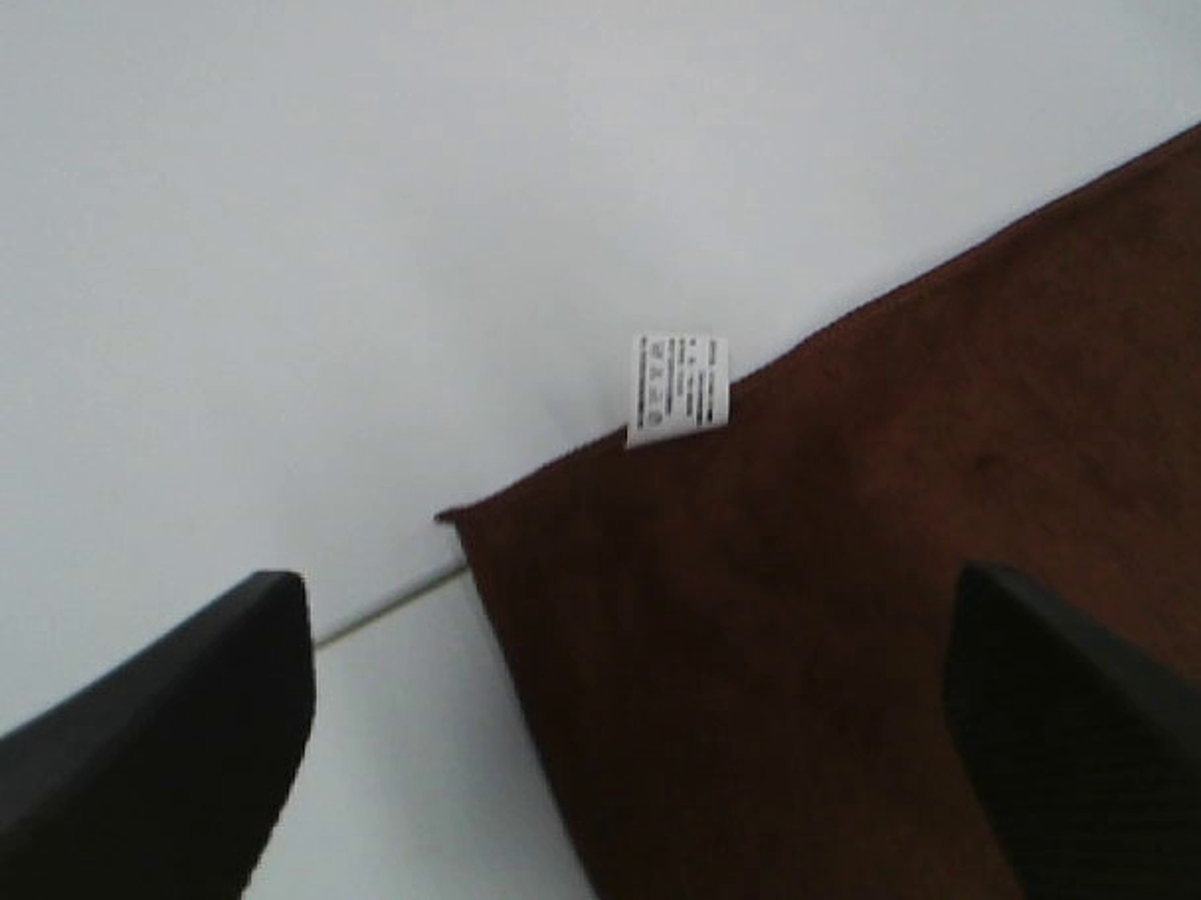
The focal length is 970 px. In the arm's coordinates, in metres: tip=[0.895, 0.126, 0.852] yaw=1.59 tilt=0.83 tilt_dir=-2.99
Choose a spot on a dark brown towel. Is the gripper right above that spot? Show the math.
Dark brown towel: at (719, 608)
Going straight down, the gripper lands at: (689, 747)
Error right in the picture ≈ 0.008 m
Error up in the picture ≈ 0.032 m
Picture right, in the arm's axes = (cos(yaw), sin(yaw)) = (cos(1.59), sin(1.59)) = (-0.019, 1.000)
Picture up, in the arm's axes = (-sin(yaw), cos(yaw)) = (-1.000, -0.019)
Move = error right × picture right + error up × picture up = 0.008 × (-0.019, 1.000) + 0.032 × (-1.000, -0.019) = (-0.032, 0.007) m
Target = tip + move = (0.895, 0.126) + (-0.032, 0.007) = (0.863, 0.133) m
Length of the move = √((-0.032)² + 0.007²) = 0.033 m
Lined up (within 0.02 m)? 0.033 ≥ 0.02, so no
